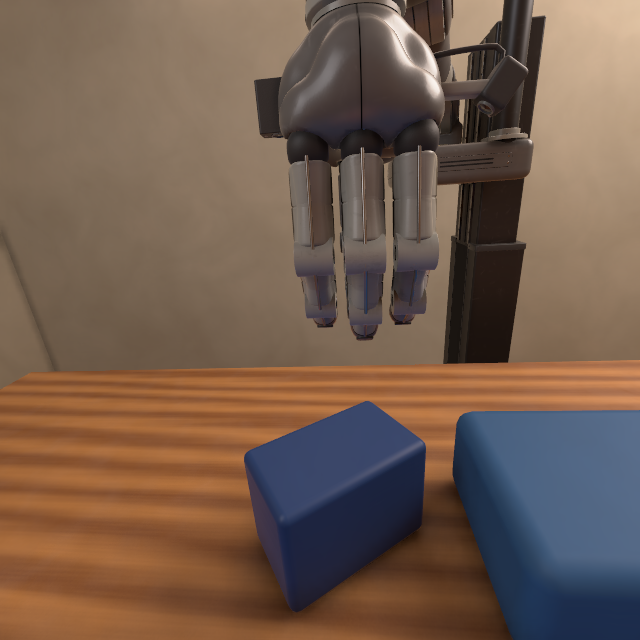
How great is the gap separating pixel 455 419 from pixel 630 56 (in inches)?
67.68

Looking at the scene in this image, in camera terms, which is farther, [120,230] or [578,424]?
[120,230]

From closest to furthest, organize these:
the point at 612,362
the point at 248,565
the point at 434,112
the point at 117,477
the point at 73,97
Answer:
the point at 434,112
the point at 248,565
the point at 117,477
the point at 612,362
the point at 73,97

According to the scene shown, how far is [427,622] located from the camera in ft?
0.878

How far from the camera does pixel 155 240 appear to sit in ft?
5.570

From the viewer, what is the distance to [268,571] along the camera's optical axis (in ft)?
1.026

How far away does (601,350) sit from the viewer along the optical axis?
170.4 centimetres

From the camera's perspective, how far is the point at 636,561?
0.208 m

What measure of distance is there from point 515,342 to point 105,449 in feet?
5.956

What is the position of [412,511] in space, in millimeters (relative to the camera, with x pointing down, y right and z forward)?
(184, 89, 321)

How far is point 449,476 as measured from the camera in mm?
401

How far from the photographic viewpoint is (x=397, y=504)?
30.4cm

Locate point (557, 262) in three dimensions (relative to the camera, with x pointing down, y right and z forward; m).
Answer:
(-0.271, 1.118, 1.573)

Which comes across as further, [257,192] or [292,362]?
[292,362]

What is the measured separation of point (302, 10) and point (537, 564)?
1.781m

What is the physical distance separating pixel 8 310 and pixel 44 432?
174.9 cm

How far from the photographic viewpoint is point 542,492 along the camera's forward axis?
25.8 cm

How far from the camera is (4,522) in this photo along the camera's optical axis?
382mm

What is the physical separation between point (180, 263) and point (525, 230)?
1681 millimetres

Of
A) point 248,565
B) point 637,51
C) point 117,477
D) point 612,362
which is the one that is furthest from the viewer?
point 637,51

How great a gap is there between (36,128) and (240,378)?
178.3 centimetres

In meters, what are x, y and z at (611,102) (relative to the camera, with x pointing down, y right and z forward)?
(-0.873, 1.170, 1.341)

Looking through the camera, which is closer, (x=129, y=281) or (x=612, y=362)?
(x=612, y=362)
